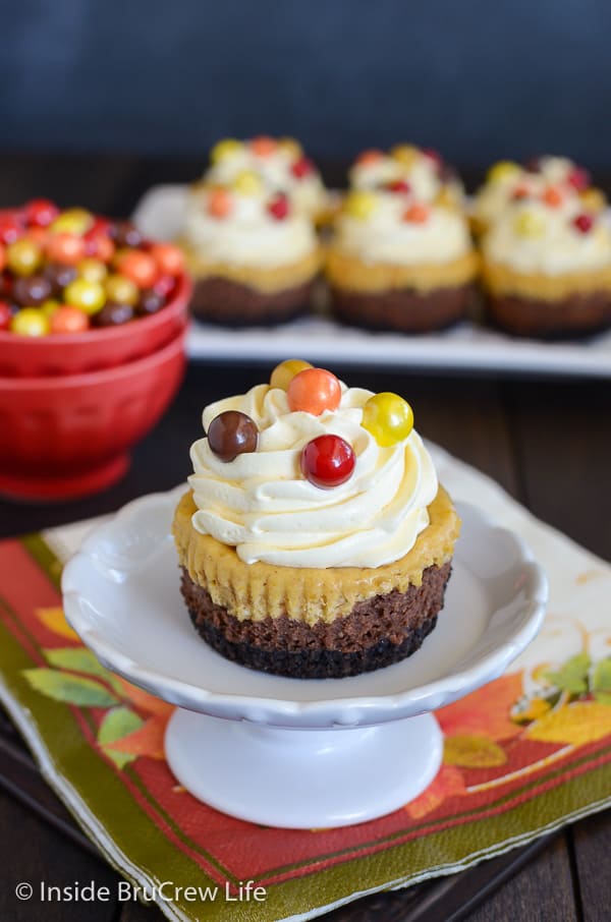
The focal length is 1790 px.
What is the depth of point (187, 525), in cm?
43.4
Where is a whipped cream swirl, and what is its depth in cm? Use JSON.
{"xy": [301, 508], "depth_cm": 41.5}
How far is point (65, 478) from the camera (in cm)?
58.5
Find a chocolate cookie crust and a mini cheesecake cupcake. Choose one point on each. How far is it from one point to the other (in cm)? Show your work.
Chocolate cookie crust: pixel (324, 639), depth: about 42.3 cm
Mini cheesecake cupcake: pixel (314, 528), depth: about 41.5 cm
Difference across the image: about 2.7 cm
Depth difference = 42.3 - 41.5 = 0.8 cm
Distance = sqrt(difference across the image^2 + depth difference^2) = sqrt(2.7^2 + 0.8^2) = 2.8 cm
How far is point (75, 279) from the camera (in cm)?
55.6
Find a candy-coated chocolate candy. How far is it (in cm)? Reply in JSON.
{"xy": [327, 461], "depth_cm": 40.9}
